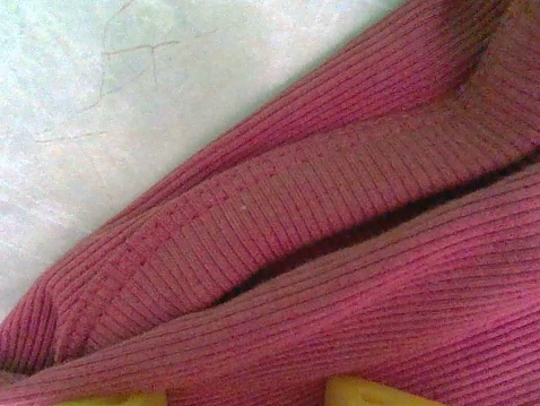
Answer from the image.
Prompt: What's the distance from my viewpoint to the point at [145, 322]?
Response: 81 millimeters

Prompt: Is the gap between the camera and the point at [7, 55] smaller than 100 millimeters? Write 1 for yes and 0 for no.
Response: 1

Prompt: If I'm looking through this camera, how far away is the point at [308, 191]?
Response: 82 millimeters

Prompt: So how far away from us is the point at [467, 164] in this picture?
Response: 82 millimeters

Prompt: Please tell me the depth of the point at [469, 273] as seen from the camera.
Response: 82 millimeters

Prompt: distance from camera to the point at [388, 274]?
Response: 79 millimeters

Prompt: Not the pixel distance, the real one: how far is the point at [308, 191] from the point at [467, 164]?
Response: 29 millimeters

